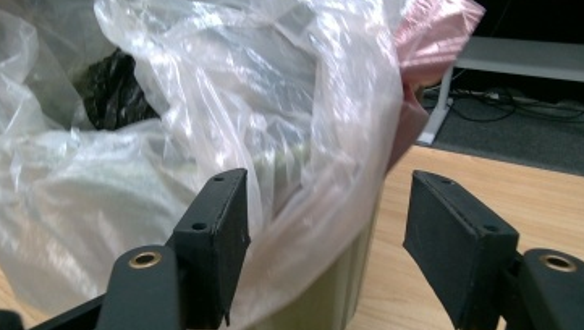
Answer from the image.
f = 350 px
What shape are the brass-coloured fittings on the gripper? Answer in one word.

Round

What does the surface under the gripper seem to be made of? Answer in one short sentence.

It seems to be made of light-coloured wood.

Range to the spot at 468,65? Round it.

1.6 metres

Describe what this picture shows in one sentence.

A robot gripper's two black fingers point toward a bin lined with a clear plastic bag, standing on a light wooden surface.

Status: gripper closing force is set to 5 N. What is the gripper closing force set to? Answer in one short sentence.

The gripper closing force is set to 5 N.

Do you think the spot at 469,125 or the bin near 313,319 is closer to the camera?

the bin near 313,319

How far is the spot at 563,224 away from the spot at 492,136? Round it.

1.4 metres

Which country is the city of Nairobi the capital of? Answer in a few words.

Kenya, in East Africa

